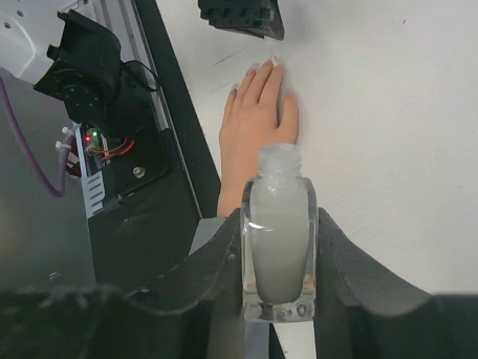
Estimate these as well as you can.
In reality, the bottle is 0.02 m wide.
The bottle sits 0.11 m from the camera.
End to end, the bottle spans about 0.05 m.
